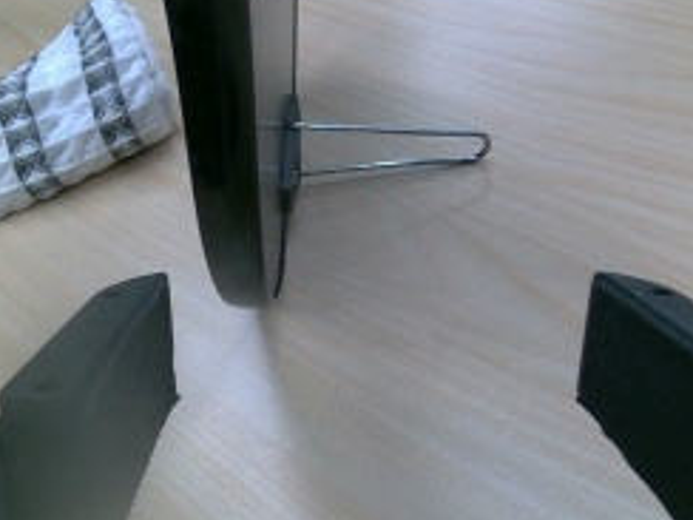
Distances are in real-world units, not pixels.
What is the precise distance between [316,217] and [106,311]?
0.14 metres

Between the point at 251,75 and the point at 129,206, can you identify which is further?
the point at 129,206

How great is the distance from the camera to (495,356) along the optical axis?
180mm

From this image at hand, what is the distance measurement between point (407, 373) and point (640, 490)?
0.214ft

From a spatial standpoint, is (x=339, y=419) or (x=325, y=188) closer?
(x=339, y=419)

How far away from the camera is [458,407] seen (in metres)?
0.17

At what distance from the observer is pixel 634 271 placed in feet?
0.63

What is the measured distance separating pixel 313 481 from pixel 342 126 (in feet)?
0.47

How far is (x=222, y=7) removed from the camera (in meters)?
0.08

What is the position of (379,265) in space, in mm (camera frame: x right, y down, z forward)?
(11, 2, 206)

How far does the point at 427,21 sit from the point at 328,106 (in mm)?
73

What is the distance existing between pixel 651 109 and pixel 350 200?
0.12 metres

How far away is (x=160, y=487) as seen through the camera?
0.543ft

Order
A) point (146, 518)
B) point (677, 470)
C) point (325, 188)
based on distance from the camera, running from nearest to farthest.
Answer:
point (677, 470)
point (146, 518)
point (325, 188)

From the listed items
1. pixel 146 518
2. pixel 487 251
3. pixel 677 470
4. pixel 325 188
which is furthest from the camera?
pixel 325 188

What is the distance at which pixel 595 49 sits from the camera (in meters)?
0.27

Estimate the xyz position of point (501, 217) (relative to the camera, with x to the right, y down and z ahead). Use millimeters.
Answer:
(52, -14, 213)

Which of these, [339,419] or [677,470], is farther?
[339,419]

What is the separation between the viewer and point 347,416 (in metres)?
0.17

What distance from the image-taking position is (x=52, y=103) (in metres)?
0.23

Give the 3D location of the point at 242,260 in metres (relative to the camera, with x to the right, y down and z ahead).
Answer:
(-0.022, 0.000, 0.129)

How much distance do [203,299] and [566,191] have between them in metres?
0.13

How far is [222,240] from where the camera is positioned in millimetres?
128
